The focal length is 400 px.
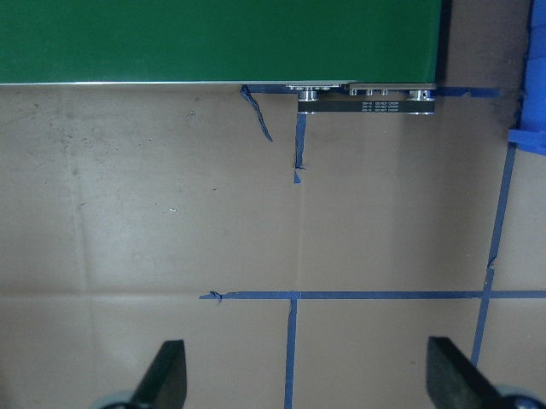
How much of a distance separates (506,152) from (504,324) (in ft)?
0.722

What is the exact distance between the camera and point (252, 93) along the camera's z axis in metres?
0.419

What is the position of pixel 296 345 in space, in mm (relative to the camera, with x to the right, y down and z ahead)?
(27, 177, 497)

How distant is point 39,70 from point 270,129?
8.67 inches

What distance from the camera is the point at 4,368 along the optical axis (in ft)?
1.613

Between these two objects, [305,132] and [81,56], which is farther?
[305,132]

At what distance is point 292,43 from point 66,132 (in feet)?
0.848

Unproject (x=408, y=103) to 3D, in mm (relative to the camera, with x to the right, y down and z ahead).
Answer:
(121, -92, 359)

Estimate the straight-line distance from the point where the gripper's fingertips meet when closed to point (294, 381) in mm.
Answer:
389

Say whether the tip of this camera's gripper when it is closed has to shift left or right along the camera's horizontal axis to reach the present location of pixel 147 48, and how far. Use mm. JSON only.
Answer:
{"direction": "left", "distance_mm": 121}

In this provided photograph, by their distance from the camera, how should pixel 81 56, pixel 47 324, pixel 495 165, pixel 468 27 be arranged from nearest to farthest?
pixel 81 56 → pixel 468 27 → pixel 495 165 → pixel 47 324

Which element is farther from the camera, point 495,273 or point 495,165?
point 495,273

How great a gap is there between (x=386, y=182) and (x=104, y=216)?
0.320 m

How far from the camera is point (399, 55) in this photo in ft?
1.146

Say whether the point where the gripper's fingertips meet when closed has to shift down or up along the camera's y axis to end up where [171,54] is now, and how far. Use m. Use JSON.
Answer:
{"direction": "up", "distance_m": 0.187}

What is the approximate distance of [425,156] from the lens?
44.3 centimetres

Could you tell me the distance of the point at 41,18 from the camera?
331mm

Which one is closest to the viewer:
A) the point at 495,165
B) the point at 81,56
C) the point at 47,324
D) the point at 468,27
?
the point at 81,56

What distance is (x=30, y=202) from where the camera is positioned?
44.0cm

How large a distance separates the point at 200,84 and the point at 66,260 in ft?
0.835

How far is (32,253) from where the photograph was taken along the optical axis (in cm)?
45.5

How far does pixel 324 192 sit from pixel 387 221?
8.2cm

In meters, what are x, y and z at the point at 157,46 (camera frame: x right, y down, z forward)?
(-0.100, -0.135, 0.339)

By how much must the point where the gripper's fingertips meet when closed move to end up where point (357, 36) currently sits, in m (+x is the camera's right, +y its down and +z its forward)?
(0.060, -0.204, 0.184)

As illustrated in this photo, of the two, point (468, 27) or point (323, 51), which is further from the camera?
point (468, 27)

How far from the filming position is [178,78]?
1.131 feet

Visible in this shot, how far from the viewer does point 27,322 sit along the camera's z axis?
47.7 centimetres
